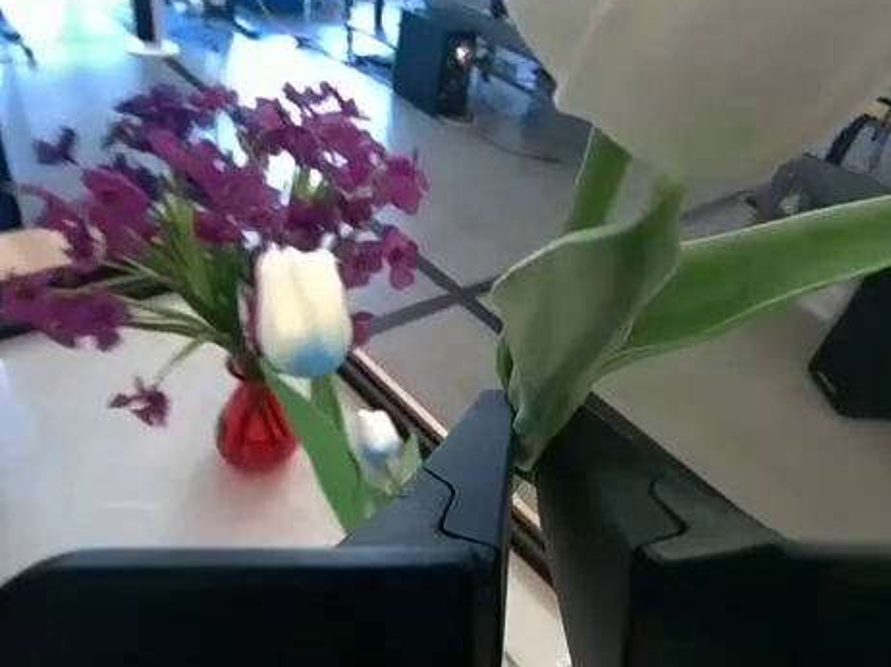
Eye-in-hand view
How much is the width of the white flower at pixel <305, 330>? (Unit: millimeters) Around 26 millimeters
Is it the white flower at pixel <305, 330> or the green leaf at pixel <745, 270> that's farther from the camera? The white flower
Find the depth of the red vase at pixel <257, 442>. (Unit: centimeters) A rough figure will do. Around 49 centimeters
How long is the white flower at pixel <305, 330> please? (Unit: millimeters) Around 36 millimeters
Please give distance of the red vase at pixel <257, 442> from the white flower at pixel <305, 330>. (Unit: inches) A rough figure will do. Around 14 inches
